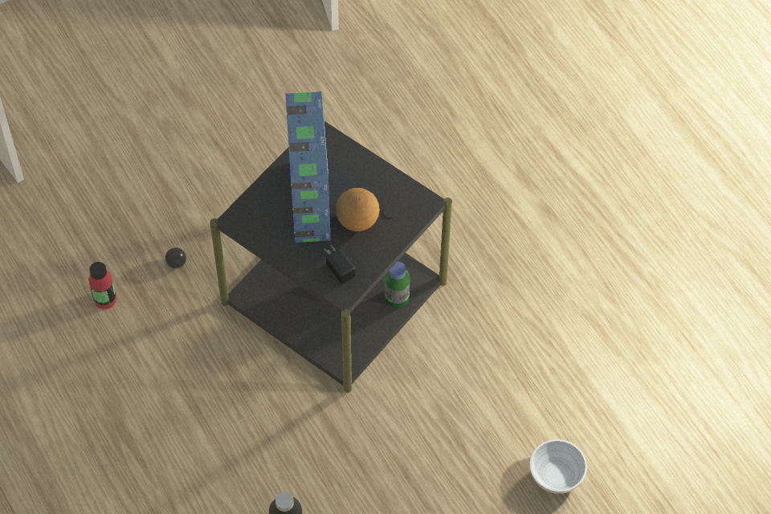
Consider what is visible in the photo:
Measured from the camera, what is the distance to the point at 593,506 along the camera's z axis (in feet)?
10.642

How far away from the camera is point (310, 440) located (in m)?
3.306

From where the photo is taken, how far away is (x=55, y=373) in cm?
337.4

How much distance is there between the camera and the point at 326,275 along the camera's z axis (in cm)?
316.0

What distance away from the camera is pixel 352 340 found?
11.132ft

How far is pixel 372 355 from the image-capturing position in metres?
3.377

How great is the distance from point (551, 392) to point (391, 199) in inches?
18.27

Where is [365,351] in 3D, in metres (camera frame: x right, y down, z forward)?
(-0.036, 0.171, 3.381)

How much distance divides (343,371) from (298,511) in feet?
0.963

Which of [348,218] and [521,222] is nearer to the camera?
[348,218]

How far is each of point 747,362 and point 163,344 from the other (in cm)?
106.5

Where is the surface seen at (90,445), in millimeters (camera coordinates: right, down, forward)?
(-522, 333, 3299)

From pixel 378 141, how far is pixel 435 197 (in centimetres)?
42.8

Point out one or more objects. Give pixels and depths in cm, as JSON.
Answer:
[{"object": "box", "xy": [308, 166], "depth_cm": 302.9}, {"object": "ball", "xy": [175, 258], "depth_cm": 345.8}]

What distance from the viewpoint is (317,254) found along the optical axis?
3.181 meters

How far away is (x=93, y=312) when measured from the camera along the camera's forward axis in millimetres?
3439

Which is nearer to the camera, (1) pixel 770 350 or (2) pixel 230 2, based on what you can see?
(1) pixel 770 350

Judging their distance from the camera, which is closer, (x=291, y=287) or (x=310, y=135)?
(x=310, y=135)
